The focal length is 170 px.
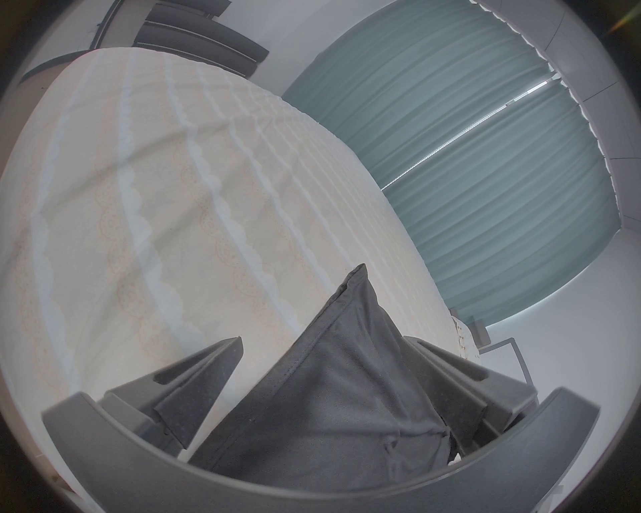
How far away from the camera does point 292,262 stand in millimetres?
183

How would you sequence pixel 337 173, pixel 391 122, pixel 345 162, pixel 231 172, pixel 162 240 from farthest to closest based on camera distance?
pixel 391 122 → pixel 345 162 → pixel 337 173 → pixel 231 172 → pixel 162 240

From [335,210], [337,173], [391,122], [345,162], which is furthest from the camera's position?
[391,122]

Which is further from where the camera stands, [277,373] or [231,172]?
[231,172]

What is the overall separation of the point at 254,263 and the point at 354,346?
0.128 meters

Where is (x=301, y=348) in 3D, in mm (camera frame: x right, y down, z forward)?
(-15, 76, 134)

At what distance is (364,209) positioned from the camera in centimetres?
49.0

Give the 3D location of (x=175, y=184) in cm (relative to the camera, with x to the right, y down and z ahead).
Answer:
(-12.5, -6.3, 11.6)

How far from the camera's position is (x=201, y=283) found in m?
0.106

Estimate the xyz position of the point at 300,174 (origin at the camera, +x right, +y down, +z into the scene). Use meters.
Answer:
(-0.035, -0.149, 0.295)

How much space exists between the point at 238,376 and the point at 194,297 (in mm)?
61

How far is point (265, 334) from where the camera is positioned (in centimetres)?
12.4

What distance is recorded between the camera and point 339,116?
4.551ft

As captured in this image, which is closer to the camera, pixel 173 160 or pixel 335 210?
pixel 173 160

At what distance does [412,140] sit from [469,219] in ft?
2.637

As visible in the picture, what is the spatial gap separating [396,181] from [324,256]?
57.03 inches

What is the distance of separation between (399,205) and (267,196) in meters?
1.460

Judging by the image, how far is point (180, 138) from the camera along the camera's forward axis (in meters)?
0.132

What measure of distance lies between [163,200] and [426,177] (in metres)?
1.621

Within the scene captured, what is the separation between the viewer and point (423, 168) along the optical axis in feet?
3.961

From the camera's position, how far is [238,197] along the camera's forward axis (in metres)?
0.166

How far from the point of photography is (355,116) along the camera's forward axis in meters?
1.316

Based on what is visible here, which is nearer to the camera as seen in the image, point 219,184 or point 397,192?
point 219,184
